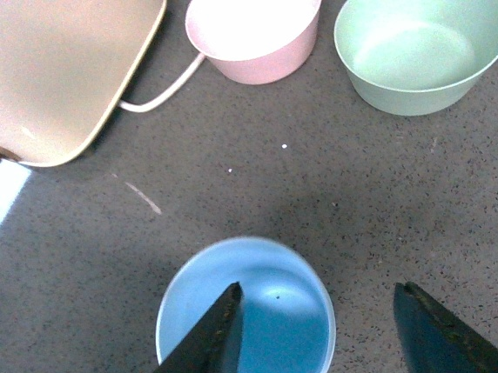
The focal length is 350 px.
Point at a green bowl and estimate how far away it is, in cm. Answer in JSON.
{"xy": [413, 56], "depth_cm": 27.7}
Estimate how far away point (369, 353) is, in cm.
21.7
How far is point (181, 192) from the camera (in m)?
0.29
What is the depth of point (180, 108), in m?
0.32
